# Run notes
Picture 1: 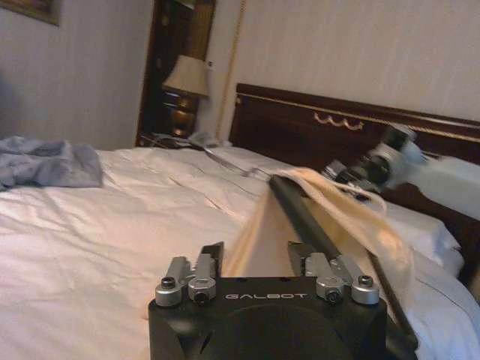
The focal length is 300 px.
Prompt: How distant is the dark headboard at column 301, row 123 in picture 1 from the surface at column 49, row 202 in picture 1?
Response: Somewhere around 168 centimeters.

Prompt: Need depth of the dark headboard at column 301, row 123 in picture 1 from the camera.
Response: It's 215 centimeters away.

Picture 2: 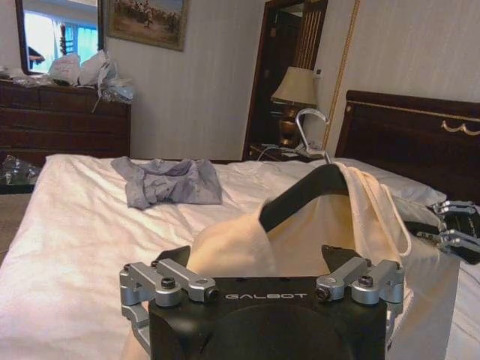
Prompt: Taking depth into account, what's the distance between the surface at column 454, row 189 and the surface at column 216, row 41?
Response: Around 295 centimeters.

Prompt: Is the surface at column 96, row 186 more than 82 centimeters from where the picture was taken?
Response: Yes

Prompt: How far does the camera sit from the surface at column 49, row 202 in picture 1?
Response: Approximately 92 centimeters.

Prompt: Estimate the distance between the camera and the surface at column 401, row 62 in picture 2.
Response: I'd estimate 206 centimeters.

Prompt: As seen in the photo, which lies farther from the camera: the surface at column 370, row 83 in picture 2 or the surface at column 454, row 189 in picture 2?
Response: I'd go with the surface at column 370, row 83 in picture 2.

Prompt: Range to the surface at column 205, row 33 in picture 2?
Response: Close to 346 centimeters.

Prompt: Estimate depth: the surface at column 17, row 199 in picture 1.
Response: 88 centimeters or so.

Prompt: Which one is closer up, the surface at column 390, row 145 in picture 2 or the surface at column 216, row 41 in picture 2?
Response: The surface at column 390, row 145 in picture 2 is nearer the lens.

